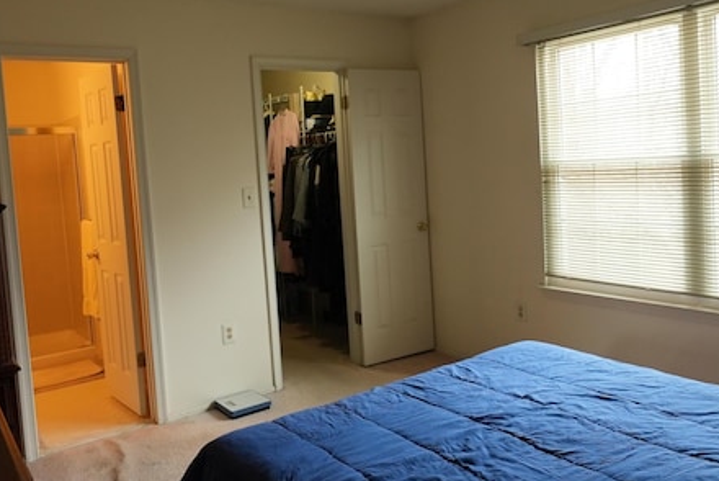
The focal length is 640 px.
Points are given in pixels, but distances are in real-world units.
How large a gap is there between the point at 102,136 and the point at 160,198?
599mm

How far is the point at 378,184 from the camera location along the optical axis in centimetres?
426

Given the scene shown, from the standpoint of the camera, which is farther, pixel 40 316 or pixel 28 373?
pixel 40 316

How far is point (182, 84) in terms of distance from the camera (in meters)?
3.52

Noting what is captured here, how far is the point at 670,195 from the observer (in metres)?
3.06

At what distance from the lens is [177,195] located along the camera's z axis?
355 cm

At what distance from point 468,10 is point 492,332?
6.70ft

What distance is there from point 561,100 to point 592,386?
184 cm

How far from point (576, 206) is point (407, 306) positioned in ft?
4.71

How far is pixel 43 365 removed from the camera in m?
4.73

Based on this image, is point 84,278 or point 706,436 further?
point 84,278

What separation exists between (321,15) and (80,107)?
163 cm

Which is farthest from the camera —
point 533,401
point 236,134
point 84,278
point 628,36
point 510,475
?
point 84,278

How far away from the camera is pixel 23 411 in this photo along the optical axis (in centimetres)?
316

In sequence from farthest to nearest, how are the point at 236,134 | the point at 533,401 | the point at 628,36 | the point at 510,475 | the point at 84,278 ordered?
the point at 84,278 > the point at 236,134 > the point at 628,36 > the point at 533,401 > the point at 510,475

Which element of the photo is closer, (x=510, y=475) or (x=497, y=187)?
(x=510, y=475)

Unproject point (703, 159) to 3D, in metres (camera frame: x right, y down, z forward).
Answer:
(1.57, -0.37, 2.90)

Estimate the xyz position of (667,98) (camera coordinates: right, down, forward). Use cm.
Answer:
(146, -67, 299)

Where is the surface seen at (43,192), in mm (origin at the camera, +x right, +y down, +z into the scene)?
(-2385, -368, 4841)

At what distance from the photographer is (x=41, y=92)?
15.4ft

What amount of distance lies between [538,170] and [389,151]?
1.07m

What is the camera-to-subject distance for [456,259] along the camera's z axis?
433 cm

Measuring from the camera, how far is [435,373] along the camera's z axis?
2.41 meters
